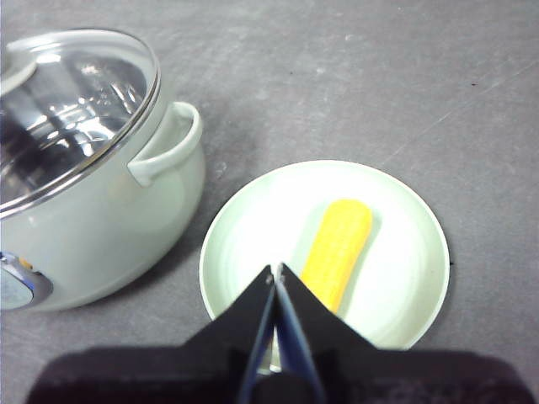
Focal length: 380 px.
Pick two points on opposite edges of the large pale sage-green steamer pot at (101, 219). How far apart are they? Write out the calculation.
Physical size ≈ 25.2 cm
Edge pixels: (102, 29), (102, 297)
Size in pixels = 297 - 29 = 268 px
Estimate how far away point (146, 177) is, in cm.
27.6
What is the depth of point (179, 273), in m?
0.35
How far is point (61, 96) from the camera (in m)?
0.40
